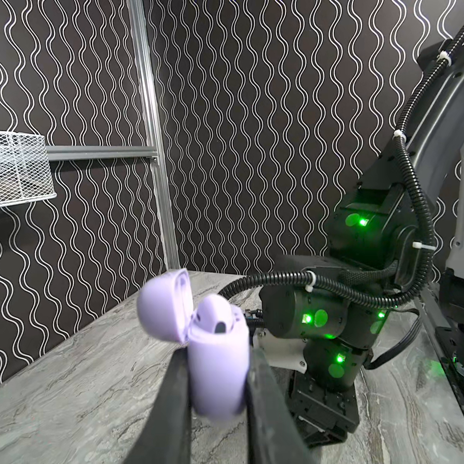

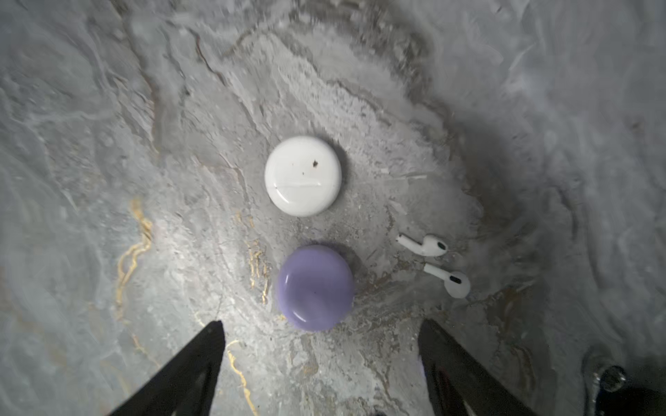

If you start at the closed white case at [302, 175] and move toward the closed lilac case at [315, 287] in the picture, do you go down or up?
down
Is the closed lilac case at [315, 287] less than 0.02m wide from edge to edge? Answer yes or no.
no
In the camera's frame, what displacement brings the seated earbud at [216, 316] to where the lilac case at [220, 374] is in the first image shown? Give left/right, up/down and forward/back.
0.001m right, then 0.013m down, then 0.008m back
